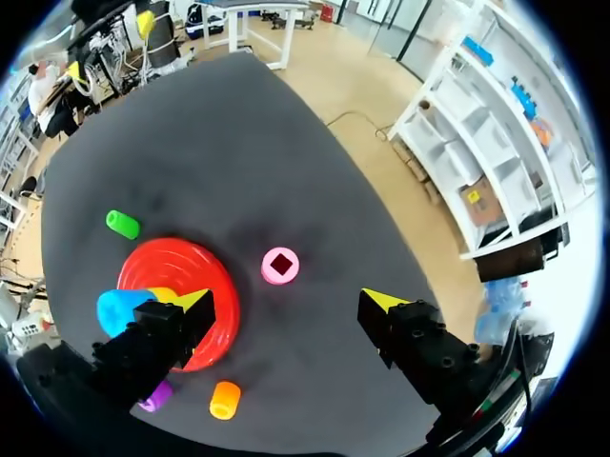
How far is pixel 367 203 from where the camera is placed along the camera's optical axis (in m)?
0.290

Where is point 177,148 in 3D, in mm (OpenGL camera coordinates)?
(-191, 123, -278)

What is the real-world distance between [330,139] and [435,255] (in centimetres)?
119.9

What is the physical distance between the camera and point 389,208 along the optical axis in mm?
1116

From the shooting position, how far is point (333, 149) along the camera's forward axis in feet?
1.025

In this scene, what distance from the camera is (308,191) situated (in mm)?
282

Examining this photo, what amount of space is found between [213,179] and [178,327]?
24.1cm

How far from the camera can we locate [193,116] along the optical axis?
0.993 ft

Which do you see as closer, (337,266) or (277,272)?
(277,272)

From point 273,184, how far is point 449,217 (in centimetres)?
149.3

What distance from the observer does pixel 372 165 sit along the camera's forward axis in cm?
119.4

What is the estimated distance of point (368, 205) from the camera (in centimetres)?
28.9

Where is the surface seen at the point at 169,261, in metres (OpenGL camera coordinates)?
(-0.148, -0.046, -0.204)

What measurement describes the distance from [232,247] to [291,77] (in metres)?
1.719

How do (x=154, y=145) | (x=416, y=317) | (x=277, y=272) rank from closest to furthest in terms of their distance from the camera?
(x=416, y=317), (x=277, y=272), (x=154, y=145)

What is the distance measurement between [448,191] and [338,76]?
4.543ft

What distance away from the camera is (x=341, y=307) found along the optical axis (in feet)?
0.782

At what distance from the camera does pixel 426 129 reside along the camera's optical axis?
1.003 metres

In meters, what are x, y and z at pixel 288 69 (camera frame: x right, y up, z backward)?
(-0.045, 1.398, -1.444)

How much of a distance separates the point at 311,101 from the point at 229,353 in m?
1.563

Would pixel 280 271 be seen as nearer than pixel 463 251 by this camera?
Yes

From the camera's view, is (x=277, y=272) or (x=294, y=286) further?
(x=294, y=286)

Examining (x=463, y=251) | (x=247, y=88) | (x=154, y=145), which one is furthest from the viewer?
(x=463, y=251)
